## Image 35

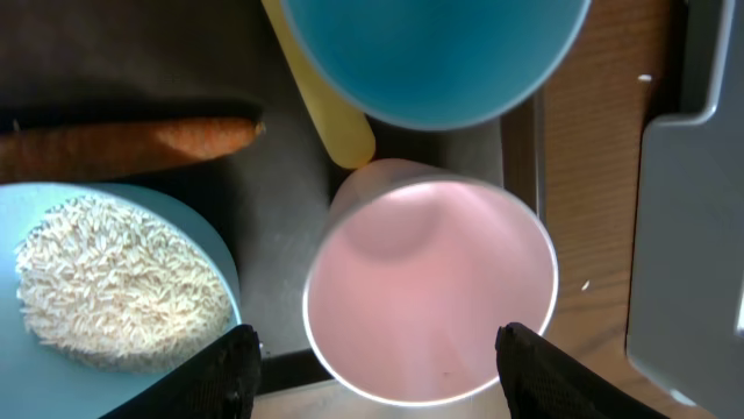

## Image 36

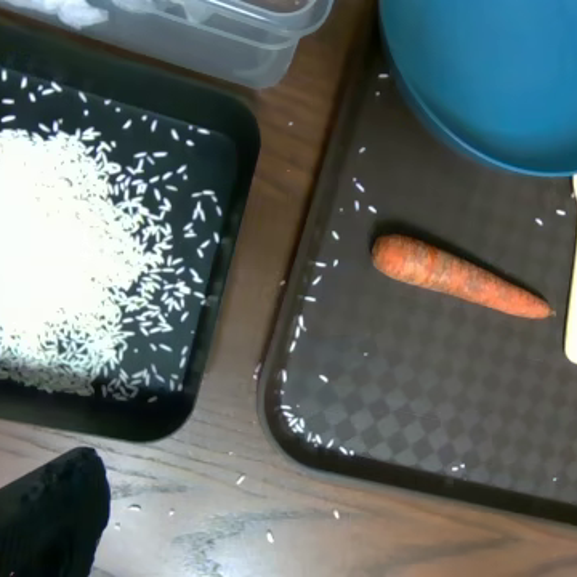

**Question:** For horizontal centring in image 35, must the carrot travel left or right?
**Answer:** Right

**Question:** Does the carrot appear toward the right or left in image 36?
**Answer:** Right

